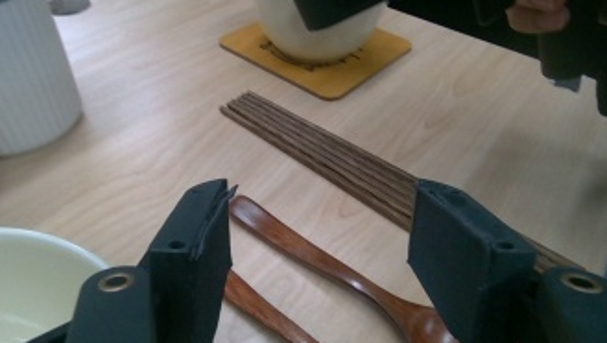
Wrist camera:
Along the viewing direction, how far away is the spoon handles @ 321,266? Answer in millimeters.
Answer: 210
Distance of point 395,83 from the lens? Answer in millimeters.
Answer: 355
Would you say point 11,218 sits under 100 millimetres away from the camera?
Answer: no
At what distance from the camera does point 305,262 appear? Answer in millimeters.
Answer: 213
